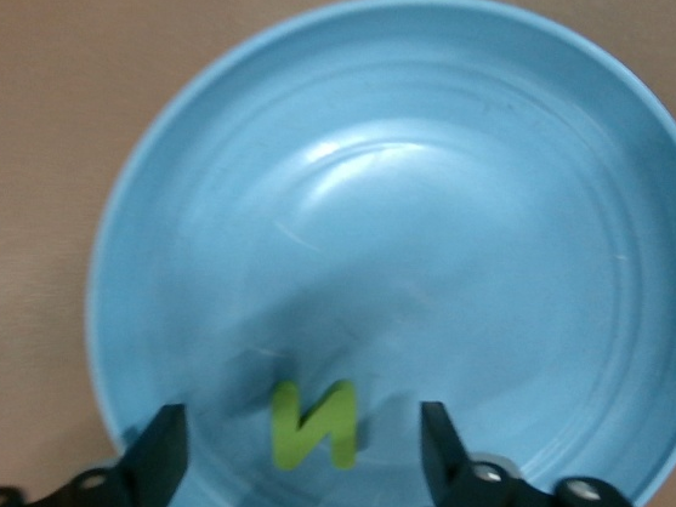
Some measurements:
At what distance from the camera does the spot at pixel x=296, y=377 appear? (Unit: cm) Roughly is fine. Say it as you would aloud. Seventeen centimetres
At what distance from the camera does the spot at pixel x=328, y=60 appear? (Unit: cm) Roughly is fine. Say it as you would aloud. Fourteen centimetres
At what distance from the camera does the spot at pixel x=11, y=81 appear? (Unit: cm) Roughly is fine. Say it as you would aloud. Fifteen centimetres
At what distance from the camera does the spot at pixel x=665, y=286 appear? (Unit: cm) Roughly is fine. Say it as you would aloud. Fifteen centimetres
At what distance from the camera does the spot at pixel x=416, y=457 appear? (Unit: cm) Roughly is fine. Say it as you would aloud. Seventeen centimetres
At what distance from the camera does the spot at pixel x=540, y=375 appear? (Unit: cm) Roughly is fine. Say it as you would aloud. Seventeen centimetres
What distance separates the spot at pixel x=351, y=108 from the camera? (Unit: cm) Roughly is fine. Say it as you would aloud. Fifteen centimetres
